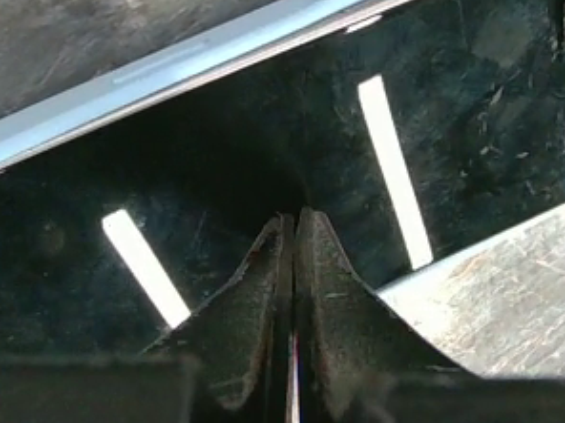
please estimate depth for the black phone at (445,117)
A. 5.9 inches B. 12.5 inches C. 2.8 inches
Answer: A. 5.9 inches
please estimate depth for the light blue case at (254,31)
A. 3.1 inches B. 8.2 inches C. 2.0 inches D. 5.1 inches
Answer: D. 5.1 inches
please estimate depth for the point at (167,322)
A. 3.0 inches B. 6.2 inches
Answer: B. 6.2 inches
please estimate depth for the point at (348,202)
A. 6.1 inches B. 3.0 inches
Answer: A. 6.1 inches
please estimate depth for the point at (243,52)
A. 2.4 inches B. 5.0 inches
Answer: B. 5.0 inches
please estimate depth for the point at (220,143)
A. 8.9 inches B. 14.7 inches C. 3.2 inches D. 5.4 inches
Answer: D. 5.4 inches
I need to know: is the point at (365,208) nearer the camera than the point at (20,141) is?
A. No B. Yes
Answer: A. No
